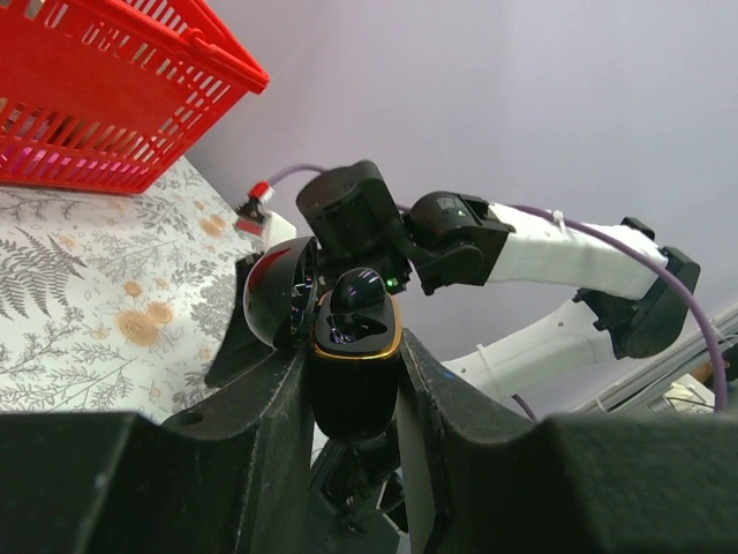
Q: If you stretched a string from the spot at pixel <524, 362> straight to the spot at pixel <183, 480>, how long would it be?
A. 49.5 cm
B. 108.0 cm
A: A. 49.5 cm
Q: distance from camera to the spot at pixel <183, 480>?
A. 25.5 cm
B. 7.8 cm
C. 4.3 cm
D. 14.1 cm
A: C. 4.3 cm
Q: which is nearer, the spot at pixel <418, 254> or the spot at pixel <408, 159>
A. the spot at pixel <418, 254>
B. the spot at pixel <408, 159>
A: A. the spot at pixel <418, 254>
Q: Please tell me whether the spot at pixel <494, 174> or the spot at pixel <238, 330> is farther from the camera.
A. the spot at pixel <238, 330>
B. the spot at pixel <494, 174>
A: B. the spot at pixel <494, 174>
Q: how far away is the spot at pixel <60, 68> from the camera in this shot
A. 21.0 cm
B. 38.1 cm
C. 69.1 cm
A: B. 38.1 cm
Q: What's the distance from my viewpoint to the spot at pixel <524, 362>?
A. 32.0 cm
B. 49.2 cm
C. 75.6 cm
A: B. 49.2 cm
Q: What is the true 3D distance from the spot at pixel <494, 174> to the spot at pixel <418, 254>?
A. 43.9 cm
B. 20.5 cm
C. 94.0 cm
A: A. 43.9 cm
